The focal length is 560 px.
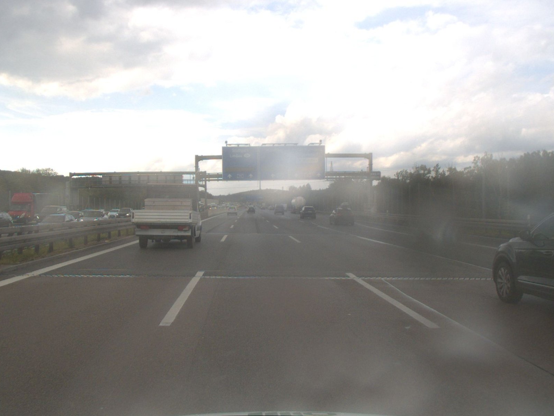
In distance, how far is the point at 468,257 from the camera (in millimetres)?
17219

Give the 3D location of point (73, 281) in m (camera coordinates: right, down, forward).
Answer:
(-4.01, 1.38, 10.94)

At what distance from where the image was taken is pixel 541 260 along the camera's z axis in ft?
27.3

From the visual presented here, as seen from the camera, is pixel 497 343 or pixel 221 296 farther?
pixel 221 296

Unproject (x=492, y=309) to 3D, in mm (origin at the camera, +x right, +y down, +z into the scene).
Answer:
(3222, 1448, 8466)

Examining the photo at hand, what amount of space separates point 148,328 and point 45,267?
764 cm

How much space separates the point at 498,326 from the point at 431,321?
2.64 feet

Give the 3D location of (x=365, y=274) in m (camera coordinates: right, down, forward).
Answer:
(1.98, 1.42, 12.64)

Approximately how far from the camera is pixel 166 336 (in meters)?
6.45

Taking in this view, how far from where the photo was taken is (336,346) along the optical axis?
237 inches

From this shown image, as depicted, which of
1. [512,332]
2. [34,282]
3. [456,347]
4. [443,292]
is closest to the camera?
[456,347]

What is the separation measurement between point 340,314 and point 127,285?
4678 millimetres

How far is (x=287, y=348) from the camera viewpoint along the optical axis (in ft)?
19.5

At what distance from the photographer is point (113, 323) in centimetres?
709

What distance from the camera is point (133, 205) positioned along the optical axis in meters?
17.7

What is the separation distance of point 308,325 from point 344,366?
5.70 feet

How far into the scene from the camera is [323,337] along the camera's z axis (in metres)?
6.45

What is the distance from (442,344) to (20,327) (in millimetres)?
4992

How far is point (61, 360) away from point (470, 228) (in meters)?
38.2

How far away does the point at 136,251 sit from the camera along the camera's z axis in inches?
704

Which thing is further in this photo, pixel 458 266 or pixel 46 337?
pixel 458 266

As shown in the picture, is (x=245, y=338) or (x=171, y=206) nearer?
(x=245, y=338)

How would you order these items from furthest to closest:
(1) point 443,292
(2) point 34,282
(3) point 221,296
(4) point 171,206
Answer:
1. (4) point 171,206
2. (2) point 34,282
3. (1) point 443,292
4. (3) point 221,296
